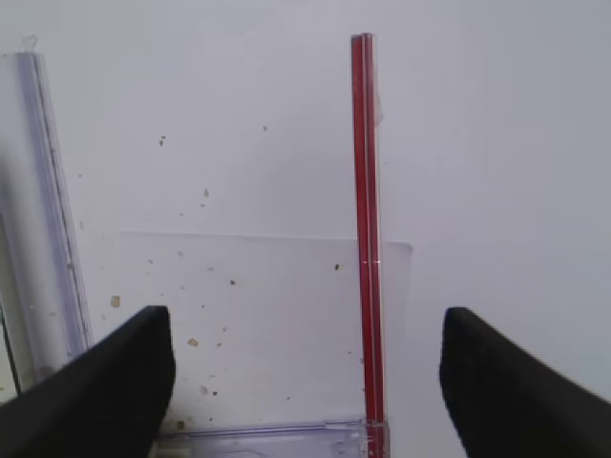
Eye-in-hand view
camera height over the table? 241 millimeters
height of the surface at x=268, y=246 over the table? 0 millimeters
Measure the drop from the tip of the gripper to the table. 132 millimeters
